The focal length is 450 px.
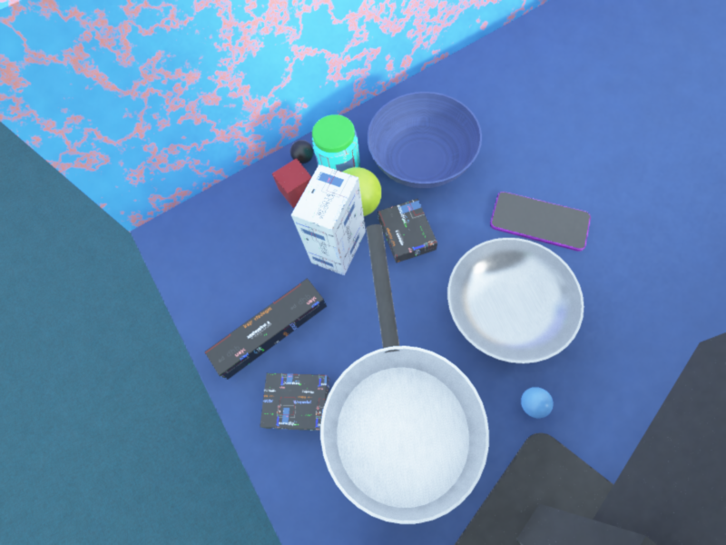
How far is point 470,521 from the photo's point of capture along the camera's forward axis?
0.587 m

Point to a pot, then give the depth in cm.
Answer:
[403,422], 64.1 cm

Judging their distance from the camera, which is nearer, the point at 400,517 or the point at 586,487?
the point at 400,517

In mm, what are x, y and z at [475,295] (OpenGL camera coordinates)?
(179, -37, -707)

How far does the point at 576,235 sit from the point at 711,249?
8.32 inches

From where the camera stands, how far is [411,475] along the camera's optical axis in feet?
2.016

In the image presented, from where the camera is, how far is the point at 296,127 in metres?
0.873

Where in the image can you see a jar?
[336,143]

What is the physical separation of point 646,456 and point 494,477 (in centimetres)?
19.8

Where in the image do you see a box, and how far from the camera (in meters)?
[265, 330], 0.675 meters

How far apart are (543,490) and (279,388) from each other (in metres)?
0.384

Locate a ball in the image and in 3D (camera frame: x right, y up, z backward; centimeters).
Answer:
[301, 151], at (-10.9, 21.6, -79.7)

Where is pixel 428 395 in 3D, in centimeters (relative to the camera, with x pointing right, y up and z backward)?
(9.6, -18.0, -65.4)

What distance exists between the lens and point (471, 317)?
690 mm

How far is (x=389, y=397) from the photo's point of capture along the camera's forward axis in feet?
2.154

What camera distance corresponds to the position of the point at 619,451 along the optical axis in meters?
0.612

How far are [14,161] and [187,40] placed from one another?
1.937 meters

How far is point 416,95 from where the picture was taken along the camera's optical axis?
79.5 centimetres

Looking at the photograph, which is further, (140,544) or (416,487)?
(140,544)

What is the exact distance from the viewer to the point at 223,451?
1.478 meters

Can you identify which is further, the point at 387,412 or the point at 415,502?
the point at 387,412
